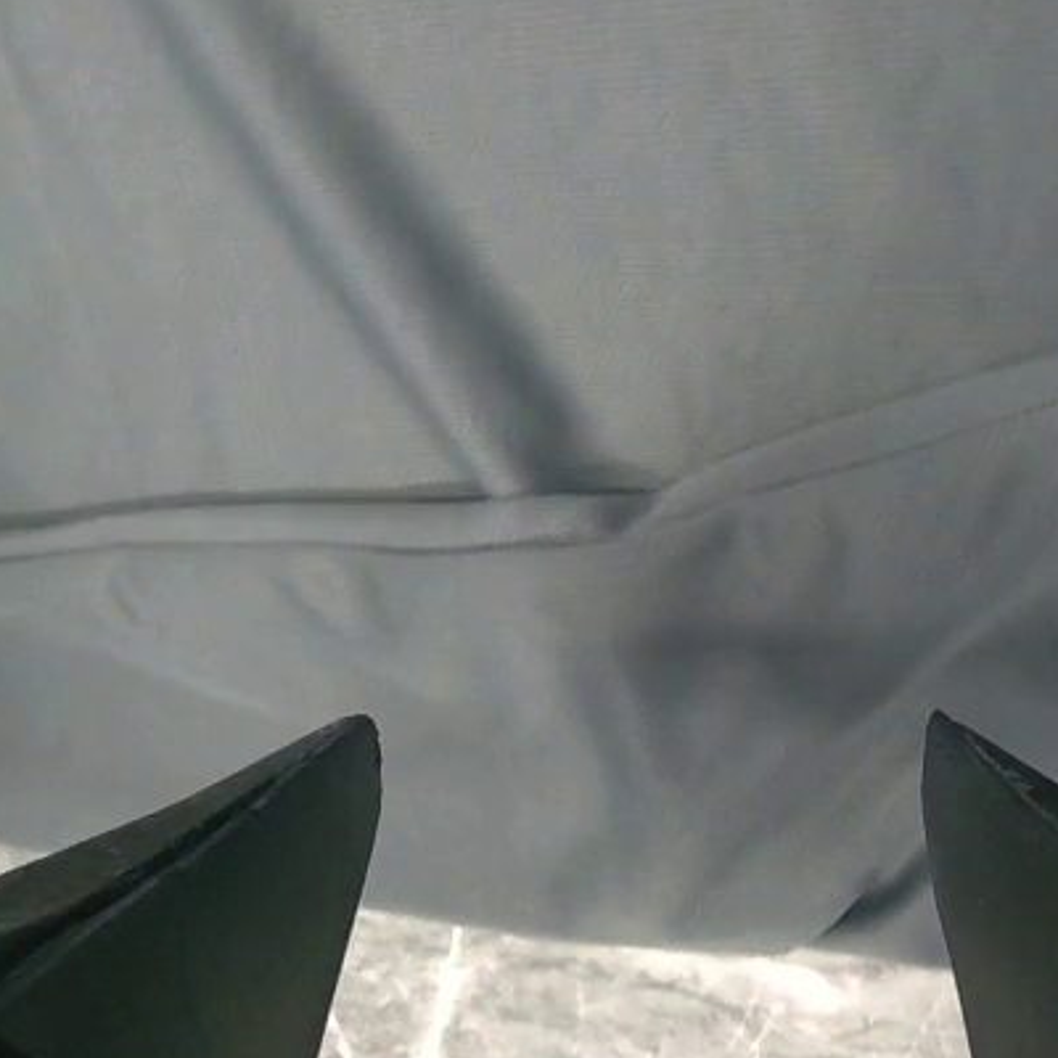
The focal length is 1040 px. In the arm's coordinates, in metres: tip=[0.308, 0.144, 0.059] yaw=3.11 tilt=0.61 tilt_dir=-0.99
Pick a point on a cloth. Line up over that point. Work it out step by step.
Cloth: pixel (641, 395)
Where the gripper would land: (748, 626)
Gap right in the image ≈ -0.020 m
Gap up in the image ≈ 0.041 m
Image right, in the arm's axes = (cos(yaw), sin(yaw)) = (cos(3.11), sin(3.11)) = (-1.000, 0.032)
Image up, in the arm's axes = (-sin(yaw), cos(yaw)) = (-0.032, -1.000)
Move = gap right × image right + gap up × image up = -0.020 × (-1.000, 0.032) + 0.041 × (-0.032, -1.000) = (0.019, -0.042) m
Goal = tip + move = (0.308, 0.144) + (0.019, -0.042) = (0.327, 0.102) m
Distance to move = √(0.019² + (-0.042)²) = 0.046 m
Lined up before moving (within 0.02 m)? 0.046 ≥ 0.02, so no
